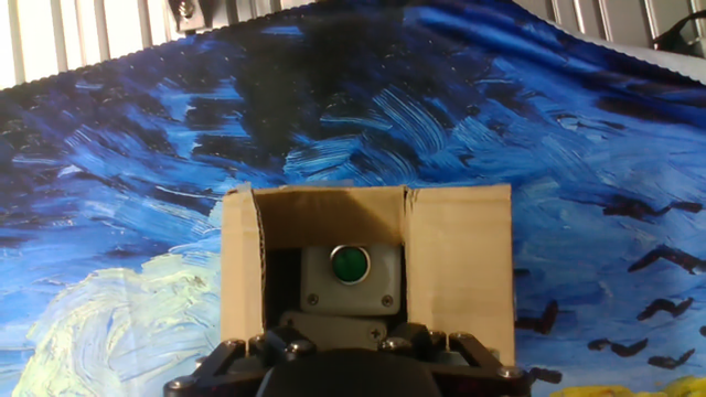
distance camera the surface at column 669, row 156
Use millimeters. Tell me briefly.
The distance between the lens and the surface at column 669, row 156 is 419 mm.
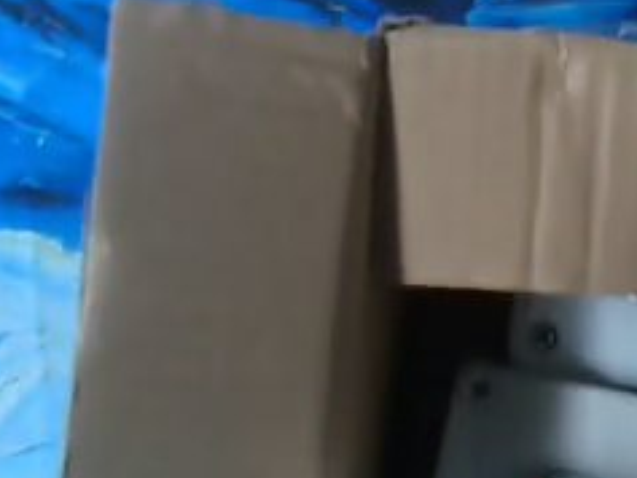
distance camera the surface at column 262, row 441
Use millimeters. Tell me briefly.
The distance between the lens and the surface at column 262, row 441 is 260 mm.
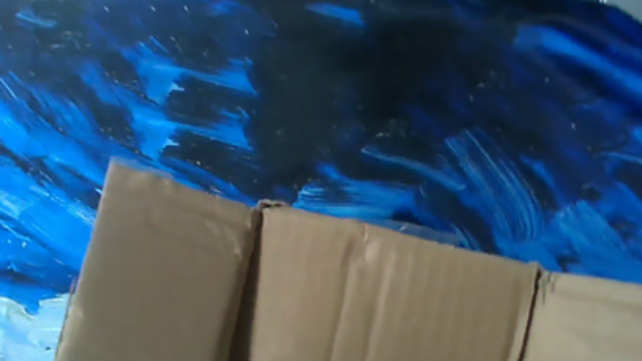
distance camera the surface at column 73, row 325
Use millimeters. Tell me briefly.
The distance between the lens and the surface at column 73, row 325 is 229 mm.
